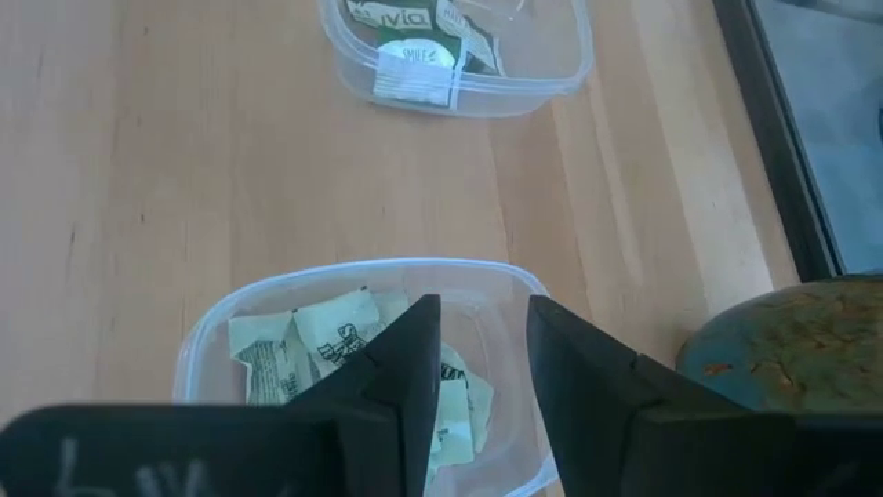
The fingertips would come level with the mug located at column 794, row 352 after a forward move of 7 cm.
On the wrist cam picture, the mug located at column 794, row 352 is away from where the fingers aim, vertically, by 5 cm down.
